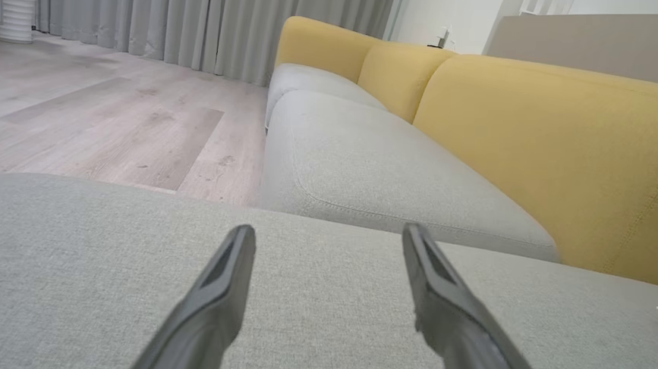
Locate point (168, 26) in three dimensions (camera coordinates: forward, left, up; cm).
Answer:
(327.5, 140.1, 137.2)

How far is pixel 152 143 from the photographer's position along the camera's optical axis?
4.946 feet

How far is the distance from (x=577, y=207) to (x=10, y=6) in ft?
10.81

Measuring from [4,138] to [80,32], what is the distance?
2.50 metres

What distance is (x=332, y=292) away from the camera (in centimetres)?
29.5

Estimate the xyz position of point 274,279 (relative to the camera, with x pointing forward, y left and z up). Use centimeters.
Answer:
(29.5, 4.4, -7.7)

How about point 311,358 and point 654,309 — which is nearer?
point 311,358

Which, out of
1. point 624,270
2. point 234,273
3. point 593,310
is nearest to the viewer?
point 234,273

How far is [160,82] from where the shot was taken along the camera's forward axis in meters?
2.58

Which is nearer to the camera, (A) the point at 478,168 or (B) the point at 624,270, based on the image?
(B) the point at 624,270

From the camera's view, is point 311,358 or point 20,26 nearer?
point 311,358

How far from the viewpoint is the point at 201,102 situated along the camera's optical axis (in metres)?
2.35

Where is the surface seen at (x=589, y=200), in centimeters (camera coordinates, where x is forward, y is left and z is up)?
(73.1, -51.9, -3.2)

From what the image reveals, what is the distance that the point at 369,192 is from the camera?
0.64 meters

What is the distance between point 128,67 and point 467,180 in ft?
9.05

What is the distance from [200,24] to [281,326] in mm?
3584

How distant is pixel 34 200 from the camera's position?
0.33m

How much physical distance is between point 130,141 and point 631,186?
1580mm

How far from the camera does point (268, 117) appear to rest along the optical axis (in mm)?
1862

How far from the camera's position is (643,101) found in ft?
2.31

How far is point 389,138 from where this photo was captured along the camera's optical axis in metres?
1.03

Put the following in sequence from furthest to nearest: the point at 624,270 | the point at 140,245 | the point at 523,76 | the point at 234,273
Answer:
1. the point at 523,76
2. the point at 624,270
3. the point at 140,245
4. the point at 234,273

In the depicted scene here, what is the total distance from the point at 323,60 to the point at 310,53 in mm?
106
